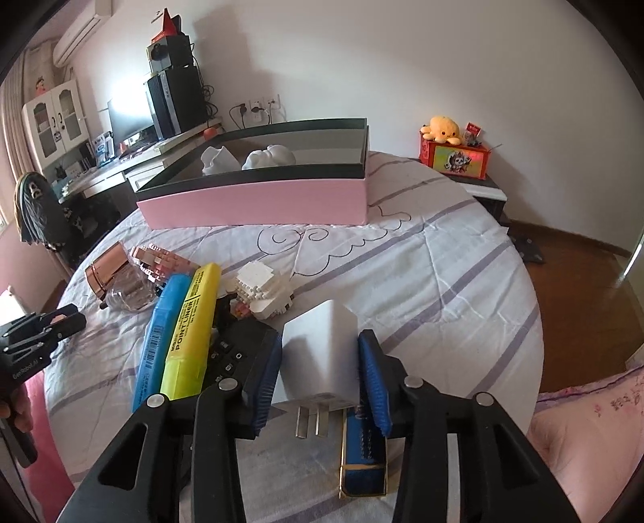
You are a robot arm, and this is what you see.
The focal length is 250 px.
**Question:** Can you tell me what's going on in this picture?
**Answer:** A black gripper with blue pads is at a round table covered with a striped white cloth, where a white charger plug, highlighter-like markers, a small jar and a pink and black box sit in a room with a desk and speakers behind.

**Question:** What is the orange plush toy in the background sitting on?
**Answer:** A colourful red and green box

**Question:** camera to pixel (386, 315) distance pls
**Answer:** about 15 centimeters

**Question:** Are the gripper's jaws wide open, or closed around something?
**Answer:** Closed around the white plug

